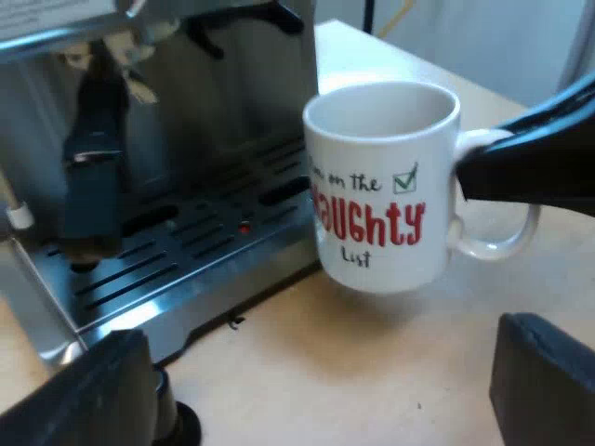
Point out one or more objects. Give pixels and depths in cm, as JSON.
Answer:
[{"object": "light wooden tabletop", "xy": [372, 372], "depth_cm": 39.8}, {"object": "plain whitish wall", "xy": [502, 47], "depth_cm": 130.7}]

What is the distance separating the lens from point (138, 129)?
41.9cm

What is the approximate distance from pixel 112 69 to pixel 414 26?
1.37 meters

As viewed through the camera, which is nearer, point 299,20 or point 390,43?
point 299,20

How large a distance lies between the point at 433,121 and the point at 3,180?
0.869 feet

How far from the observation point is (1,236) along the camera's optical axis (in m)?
0.40

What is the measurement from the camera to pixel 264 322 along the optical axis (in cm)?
42.7

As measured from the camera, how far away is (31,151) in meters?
0.37

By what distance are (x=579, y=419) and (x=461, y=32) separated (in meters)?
1.45

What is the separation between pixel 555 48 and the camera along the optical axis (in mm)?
1195

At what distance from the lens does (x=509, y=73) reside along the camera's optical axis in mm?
1321

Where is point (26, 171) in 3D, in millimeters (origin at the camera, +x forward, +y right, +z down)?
(375, -183, -43)

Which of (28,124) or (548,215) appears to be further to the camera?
(548,215)

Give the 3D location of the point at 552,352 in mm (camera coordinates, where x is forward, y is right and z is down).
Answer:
(96, 42, 20)

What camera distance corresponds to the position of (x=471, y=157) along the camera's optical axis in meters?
0.27

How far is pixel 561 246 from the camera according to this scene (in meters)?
0.51

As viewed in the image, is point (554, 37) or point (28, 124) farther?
point (554, 37)

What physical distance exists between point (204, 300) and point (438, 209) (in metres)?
0.17
